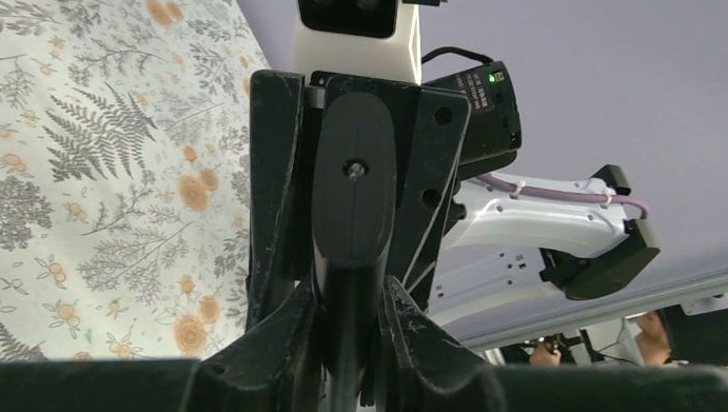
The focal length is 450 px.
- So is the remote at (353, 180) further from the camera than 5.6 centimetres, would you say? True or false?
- True.
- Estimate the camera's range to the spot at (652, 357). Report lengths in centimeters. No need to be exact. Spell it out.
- Ninety-seven centimetres.
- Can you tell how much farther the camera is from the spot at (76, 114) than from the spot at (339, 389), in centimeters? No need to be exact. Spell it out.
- Thirty-two centimetres.
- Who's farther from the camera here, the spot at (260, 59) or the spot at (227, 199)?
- The spot at (260, 59).
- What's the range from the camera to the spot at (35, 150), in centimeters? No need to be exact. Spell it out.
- Thirty-nine centimetres.
